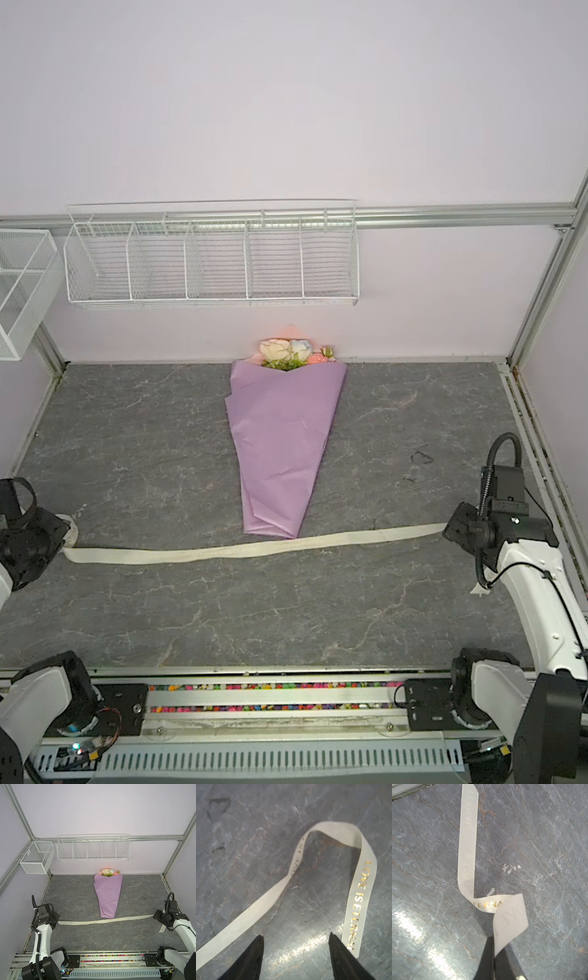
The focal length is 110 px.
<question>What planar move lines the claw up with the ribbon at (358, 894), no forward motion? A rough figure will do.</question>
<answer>right: 8 centimeters; up: 0 centimeters</answer>
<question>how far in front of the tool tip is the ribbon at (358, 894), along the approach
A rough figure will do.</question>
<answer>about 6 centimeters</answer>
